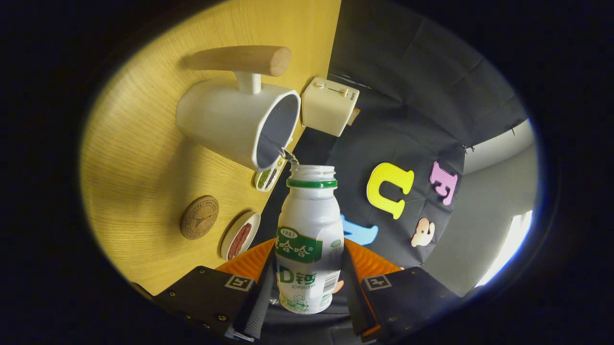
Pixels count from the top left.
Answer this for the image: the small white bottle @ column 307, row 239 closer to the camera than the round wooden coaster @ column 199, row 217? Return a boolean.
true
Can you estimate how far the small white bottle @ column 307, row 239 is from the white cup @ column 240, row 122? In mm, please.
101 mm
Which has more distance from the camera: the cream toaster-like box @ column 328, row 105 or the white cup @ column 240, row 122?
the cream toaster-like box
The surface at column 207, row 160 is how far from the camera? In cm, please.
18.9 cm
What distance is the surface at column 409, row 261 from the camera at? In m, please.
0.723 m
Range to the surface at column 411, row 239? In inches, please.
28.9 in
